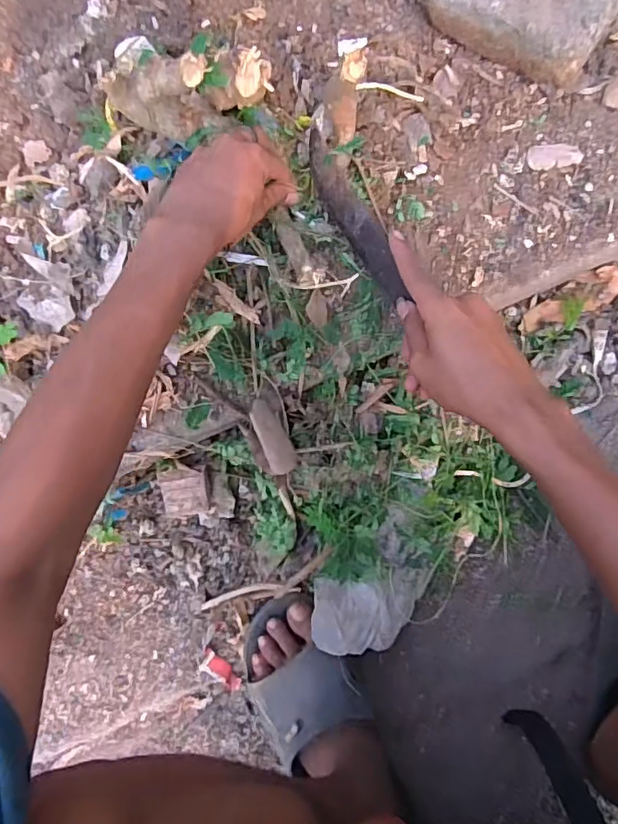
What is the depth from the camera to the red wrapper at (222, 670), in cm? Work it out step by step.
Opposite edges: (203, 659), (241, 684)
True span parallel to the image plane ≈ 4.8 cm
Span in the image = √((241 - 203)² + (684 - 659)²) = 45 px
Focal length ≈ 550 px
Distance from the camera = focal length · true span / span in the image = 550 · 4.8 / 45 = 58.7 cm
